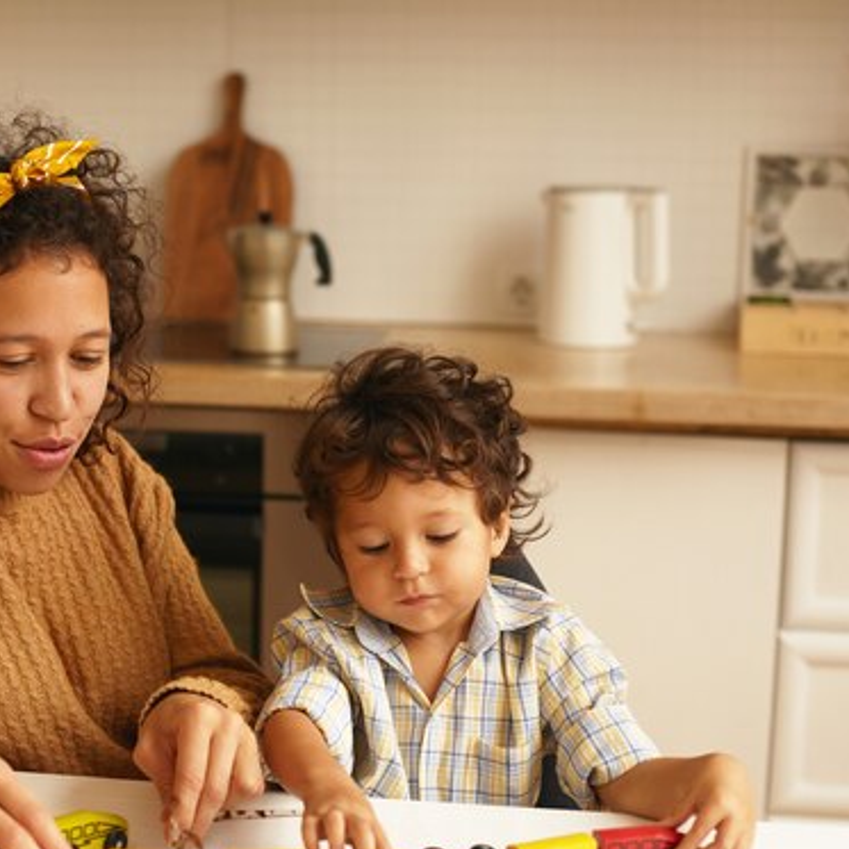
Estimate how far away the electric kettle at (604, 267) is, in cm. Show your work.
Endpoints: (604, 187), (604, 349)
Physical size ≈ 25.8 cm
Size in pixels = 349 − 187 = 162 px
Focal length ≈ 1800 px
Depth = focal length × physical size ÷ size in pixels = 1800 × 25.8 ÷ 162 = 286.7 cm
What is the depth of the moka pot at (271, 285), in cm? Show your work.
Endpoints: (267, 210), (267, 360)
Physical size ≈ 23.1 cm
Size in pixels = 360 − 210 = 150 px
Depth = focal length × physical size ÷ size in pixels = 1800 × 23.1 ÷ 150 = 277.2 cm
